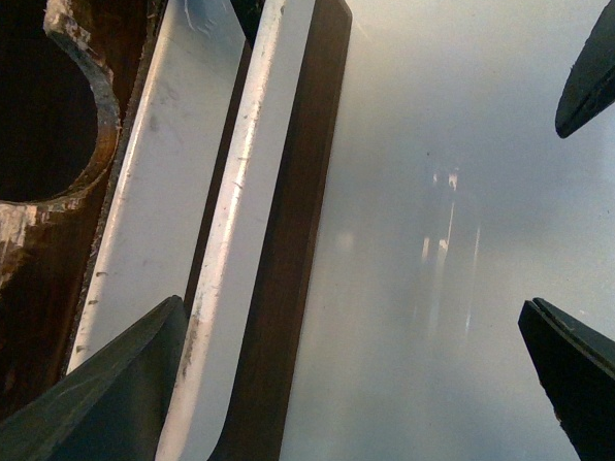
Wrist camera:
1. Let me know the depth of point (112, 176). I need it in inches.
Estimated at 4.1 in.
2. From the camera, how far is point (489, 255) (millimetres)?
About 221 mm.
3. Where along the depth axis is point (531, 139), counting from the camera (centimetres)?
Depth: 22.8 cm.
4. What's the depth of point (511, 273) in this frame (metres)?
The depth is 0.213 m.
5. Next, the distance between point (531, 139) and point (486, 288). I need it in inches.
roughly 3.5 in
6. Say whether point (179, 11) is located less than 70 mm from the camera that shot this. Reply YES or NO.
NO.
